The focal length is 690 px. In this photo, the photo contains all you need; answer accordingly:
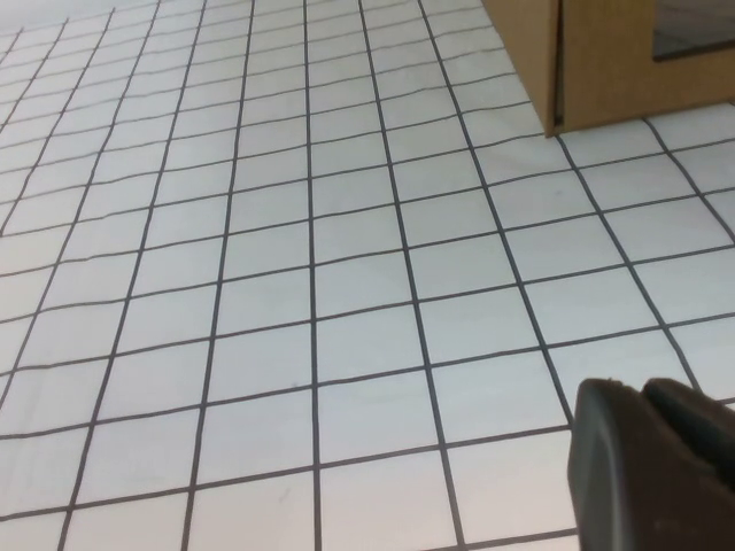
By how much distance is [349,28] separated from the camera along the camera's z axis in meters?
0.445

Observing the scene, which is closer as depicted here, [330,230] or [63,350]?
[63,350]

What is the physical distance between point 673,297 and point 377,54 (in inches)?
9.54

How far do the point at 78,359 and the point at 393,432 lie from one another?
5.01 inches

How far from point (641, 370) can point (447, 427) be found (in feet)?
0.207

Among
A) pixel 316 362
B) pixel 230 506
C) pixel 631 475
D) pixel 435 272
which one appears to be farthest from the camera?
pixel 435 272

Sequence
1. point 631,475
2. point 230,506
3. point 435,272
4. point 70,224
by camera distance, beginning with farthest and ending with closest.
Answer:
point 70,224, point 435,272, point 230,506, point 631,475

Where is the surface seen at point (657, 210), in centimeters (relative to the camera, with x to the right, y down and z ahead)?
(11.4, -2.8, 27.0)

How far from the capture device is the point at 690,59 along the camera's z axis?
297mm

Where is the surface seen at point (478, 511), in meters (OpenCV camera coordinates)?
(0.032, 0.063, 0.193)

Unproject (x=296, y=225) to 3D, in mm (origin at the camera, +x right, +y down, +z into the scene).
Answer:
(-28, -26, 303)

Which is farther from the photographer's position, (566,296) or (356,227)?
(356,227)

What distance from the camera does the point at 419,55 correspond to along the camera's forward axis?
39.9 centimetres

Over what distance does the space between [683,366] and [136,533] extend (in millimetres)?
172

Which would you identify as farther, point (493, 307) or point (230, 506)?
point (493, 307)

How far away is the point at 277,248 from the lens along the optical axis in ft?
0.961

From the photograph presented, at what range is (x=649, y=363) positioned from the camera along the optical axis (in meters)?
0.219

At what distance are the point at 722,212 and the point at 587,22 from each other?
0.093 metres

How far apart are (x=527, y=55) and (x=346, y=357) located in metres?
0.183

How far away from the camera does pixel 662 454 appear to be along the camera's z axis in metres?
0.090

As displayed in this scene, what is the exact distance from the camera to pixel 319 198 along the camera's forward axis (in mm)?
315

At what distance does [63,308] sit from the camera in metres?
0.288

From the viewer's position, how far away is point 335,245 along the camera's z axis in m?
0.288
